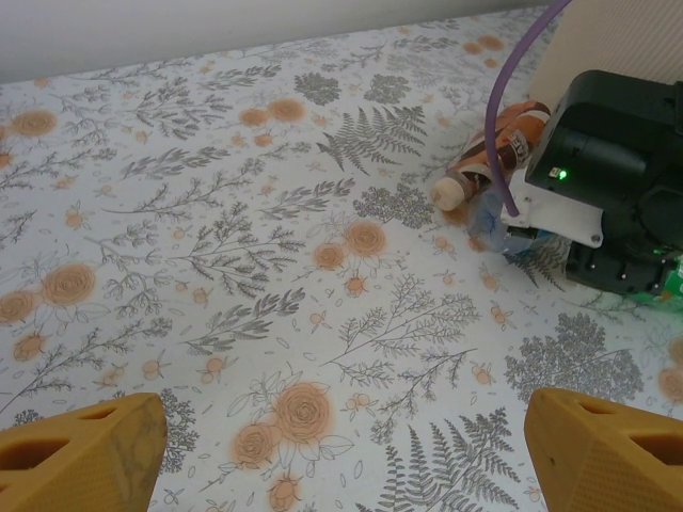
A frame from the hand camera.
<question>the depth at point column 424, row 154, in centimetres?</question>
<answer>48.6cm.</answer>
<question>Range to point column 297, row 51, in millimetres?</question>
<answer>556mm.</answer>
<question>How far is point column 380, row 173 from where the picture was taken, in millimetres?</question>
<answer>461mm.</answer>
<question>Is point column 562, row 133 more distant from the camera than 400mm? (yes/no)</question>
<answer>No.</answer>
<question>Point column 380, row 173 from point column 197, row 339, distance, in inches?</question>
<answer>10.1in.</answer>
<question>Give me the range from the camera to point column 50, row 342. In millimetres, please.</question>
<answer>322mm.</answer>
